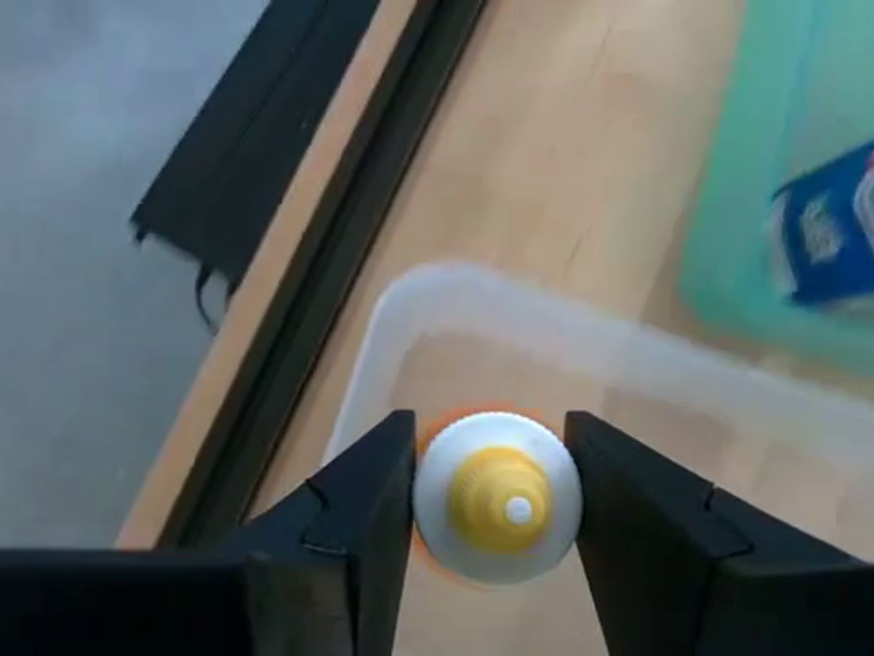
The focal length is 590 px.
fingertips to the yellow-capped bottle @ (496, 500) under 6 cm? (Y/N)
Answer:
Y
